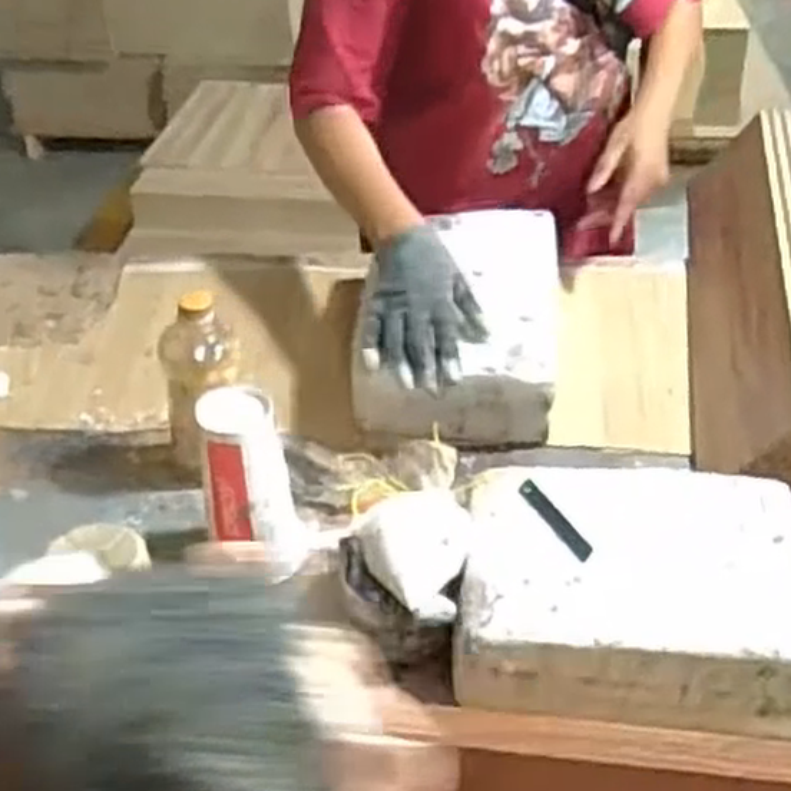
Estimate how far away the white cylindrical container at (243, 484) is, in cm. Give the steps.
Opposite edges: (254, 386), (264, 575)
Physical size ≈ 15.7 cm
Size in the image = sqrt((264 - 254)^2 + (575 - 386)^2) = 189 px
Focal length ≈ 1060 px
Depth = focal length * physical size / size in the image = 1060 * 15.7 / 189 = 88.1 cm
